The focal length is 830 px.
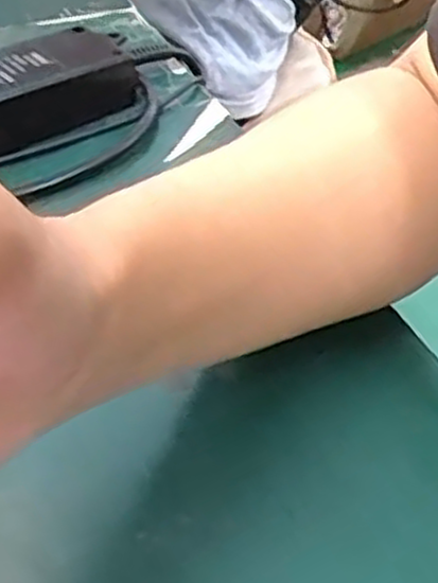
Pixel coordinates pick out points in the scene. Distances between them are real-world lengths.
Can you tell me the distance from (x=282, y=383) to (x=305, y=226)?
62 millimetres

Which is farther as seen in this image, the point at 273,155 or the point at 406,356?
the point at 406,356

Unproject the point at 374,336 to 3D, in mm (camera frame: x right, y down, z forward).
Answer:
(58, 17, 311)

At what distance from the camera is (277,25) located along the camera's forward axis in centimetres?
87.9

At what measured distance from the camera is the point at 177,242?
22.2 centimetres

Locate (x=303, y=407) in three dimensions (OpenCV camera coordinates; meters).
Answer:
(0.030, 0.041, 0.297)

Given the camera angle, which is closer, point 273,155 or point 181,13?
point 273,155

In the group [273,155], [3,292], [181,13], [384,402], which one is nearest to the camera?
[3,292]

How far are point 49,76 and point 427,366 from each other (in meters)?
0.24

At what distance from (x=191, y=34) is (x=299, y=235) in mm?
609

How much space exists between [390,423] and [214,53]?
624 mm

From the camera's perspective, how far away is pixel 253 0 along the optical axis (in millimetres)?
827

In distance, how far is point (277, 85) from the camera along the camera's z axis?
932 mm

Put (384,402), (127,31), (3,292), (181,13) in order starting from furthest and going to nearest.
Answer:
(181,13)
(127,31)
(384,402)
(3,292)

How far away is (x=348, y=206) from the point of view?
29.1cm

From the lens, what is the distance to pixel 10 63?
1.389ft

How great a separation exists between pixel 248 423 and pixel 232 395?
0.01 meters

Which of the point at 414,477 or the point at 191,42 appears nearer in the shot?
the point at 414,477

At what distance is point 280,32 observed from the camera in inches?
34.92

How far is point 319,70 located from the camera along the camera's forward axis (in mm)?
978

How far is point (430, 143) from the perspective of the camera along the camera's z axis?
32.5 centimetres

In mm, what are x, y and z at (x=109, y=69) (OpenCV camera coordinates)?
(-57, -117, 432)
